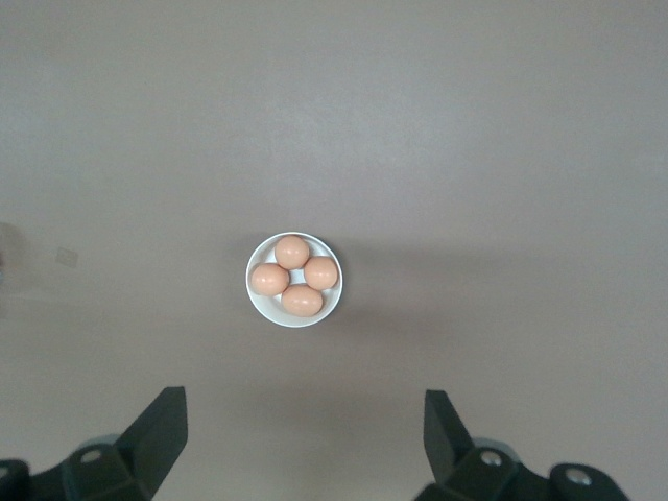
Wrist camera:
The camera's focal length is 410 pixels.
### I'm about to grab the brown egg at (303,302). How wide is it? Roughly is fine.
49 mm

